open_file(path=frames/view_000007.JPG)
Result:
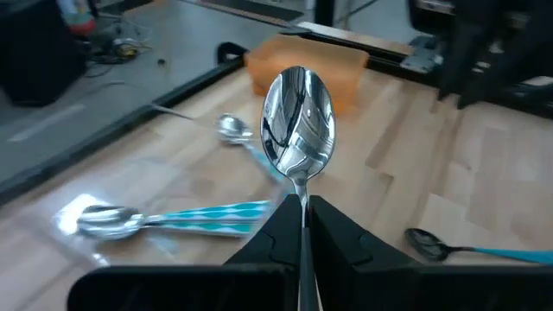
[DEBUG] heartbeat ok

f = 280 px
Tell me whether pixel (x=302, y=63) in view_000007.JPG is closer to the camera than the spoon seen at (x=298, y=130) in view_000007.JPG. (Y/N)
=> N
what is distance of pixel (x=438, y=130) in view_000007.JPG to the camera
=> Looks like 44.3 cm.
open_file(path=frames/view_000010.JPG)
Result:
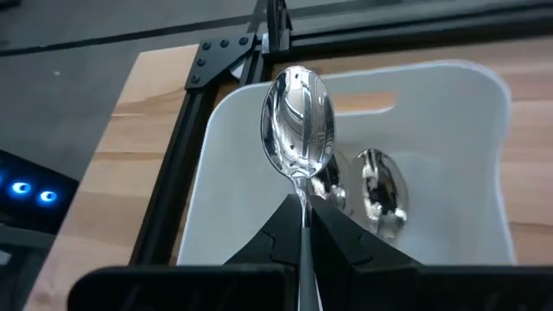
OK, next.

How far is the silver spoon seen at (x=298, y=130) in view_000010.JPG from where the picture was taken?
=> It's roughly 11.9 cm from the lens.
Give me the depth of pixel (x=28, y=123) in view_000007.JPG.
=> It's roughly 184.3 cm from the lens.
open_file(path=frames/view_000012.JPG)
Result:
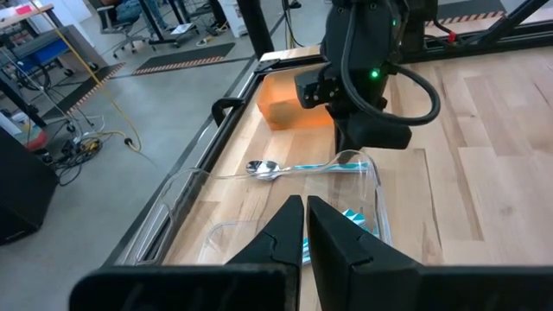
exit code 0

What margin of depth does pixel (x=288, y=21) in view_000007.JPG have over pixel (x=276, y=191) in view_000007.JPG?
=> 298.3 cm behind.
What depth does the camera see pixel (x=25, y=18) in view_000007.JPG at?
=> Roughly 179.4 cm.
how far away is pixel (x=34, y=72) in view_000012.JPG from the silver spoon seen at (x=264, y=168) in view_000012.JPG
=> I get 405.5 cm.
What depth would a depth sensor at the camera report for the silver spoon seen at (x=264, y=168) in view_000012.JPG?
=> About 48.8 cm.
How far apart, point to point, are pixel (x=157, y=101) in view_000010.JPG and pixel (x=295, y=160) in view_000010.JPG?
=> Around 24.1 cm, point to point.
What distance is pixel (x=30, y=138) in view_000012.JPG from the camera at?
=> 267.2 cm, roughly.
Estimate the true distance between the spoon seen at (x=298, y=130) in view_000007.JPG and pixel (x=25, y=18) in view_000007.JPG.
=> I'd say 250.9 cm.
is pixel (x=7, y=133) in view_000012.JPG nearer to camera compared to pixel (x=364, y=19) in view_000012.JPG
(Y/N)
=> N
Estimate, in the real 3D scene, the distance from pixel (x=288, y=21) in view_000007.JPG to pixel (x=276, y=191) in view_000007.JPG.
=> 341.7 cm
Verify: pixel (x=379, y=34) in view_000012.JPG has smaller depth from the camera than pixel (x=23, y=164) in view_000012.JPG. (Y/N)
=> Y
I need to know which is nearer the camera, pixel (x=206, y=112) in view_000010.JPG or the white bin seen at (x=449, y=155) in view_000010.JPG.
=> I'd say the white bin seen at (x=449, y=155) in view_000010.JPG.
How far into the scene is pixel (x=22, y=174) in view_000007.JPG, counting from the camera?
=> About 34.1 cm from the camera.
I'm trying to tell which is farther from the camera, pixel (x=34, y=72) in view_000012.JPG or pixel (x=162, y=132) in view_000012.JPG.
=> Pixel (x=34, y=72) in view_000012.JPG is the more distant one.
